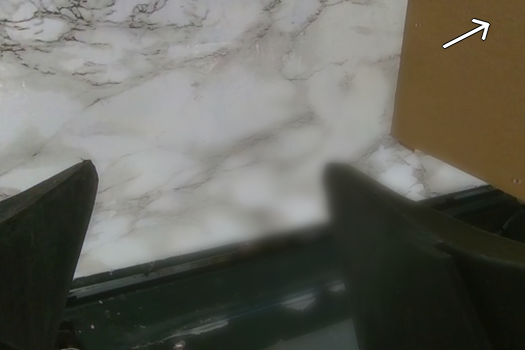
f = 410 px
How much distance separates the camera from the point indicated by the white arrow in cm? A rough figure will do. 26 centimeters
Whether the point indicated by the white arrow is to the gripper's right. yes
